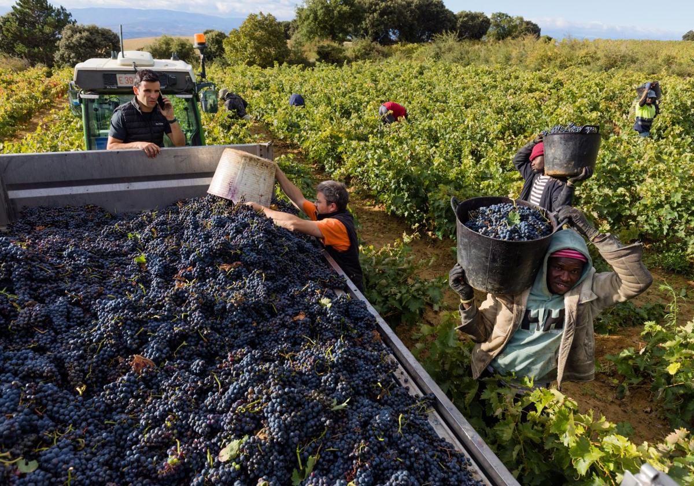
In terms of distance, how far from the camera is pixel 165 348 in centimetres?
200

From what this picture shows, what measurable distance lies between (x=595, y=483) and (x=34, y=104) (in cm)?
2250

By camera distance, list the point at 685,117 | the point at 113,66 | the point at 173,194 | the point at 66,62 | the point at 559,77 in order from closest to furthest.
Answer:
the point at 173,194
the point at 113,66
the point at 685,117
the point at 559,77
the point at 66,62

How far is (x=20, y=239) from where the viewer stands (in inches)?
112

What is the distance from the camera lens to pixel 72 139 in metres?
6.90

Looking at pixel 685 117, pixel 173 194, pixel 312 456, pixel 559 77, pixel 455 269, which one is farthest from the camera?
pixel 559 77

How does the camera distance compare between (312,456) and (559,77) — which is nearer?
(312,456)

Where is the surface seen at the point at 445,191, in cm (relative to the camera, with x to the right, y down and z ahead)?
(148, -78, 623)

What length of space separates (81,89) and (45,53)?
47225 mm

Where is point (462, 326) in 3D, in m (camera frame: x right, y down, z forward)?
(0.73, 0.53, 2.61)

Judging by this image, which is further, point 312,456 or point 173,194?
point 173,194

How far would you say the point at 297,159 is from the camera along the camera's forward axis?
11078mm

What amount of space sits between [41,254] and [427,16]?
5353cm

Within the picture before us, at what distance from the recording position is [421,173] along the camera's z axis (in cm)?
690

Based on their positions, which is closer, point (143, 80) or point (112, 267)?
point (112, 267)

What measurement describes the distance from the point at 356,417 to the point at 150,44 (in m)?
52.8

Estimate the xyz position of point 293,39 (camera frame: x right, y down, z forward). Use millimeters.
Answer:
(-5338, -20284, 41219)

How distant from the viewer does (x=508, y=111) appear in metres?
11.8

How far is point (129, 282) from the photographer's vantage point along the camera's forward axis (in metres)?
2.49

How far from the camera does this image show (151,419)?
1.68 meters

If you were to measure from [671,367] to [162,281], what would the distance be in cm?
370

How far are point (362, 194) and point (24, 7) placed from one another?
5141cm

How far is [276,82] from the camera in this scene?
18.8 m
